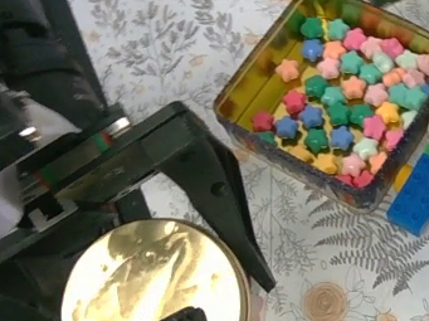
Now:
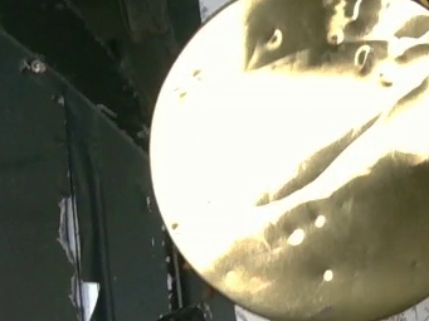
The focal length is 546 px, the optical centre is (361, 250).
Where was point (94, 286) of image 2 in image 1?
out of view
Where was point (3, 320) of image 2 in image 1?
out of view
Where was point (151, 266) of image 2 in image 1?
out of view
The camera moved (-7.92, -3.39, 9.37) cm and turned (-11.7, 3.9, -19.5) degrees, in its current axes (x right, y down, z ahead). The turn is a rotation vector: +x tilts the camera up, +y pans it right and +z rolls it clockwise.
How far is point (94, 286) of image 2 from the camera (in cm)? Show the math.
Same point in image 1: out of view, so can't triangulate
Depth ≈ 36.8 cm
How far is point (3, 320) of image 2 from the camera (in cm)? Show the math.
Same point in image 1: out of view, so can't triangulate
Depth ≈ 36.1 cm
